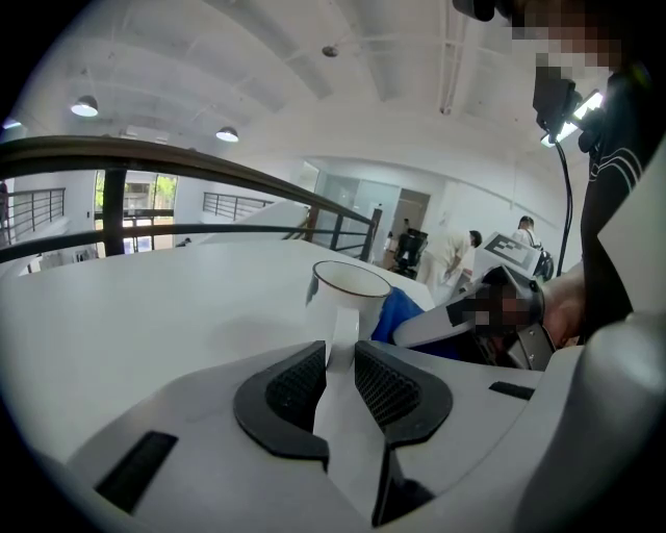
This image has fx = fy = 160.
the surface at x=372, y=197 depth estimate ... 4.607 metres
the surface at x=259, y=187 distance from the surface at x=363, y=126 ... 3.403 metres
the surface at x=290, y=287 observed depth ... 0.301 metres
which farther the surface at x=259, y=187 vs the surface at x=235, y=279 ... The surface at x=259, y=187
